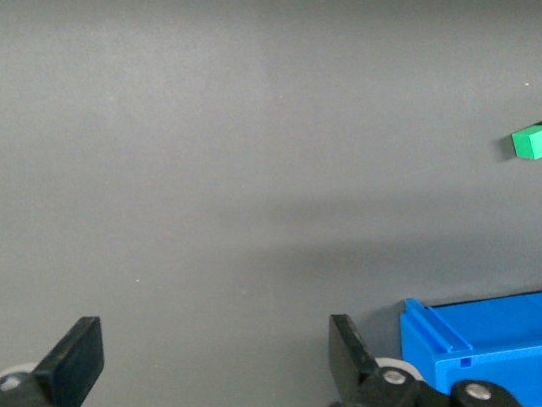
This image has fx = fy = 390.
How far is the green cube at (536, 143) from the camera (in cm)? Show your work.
Physical size ~ 4.5 cm
Edges: (532, 127), (540, 158)
Size in the image = sqrt((540 - 532)**2 + (158 - 127)**2) = 32 px
Depth = focal length * physical size / size in the image = 390 * 4.5 / 32 = 54.8 cm
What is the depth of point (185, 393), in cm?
61.3
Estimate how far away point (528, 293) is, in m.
0.597
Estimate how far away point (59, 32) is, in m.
0.516
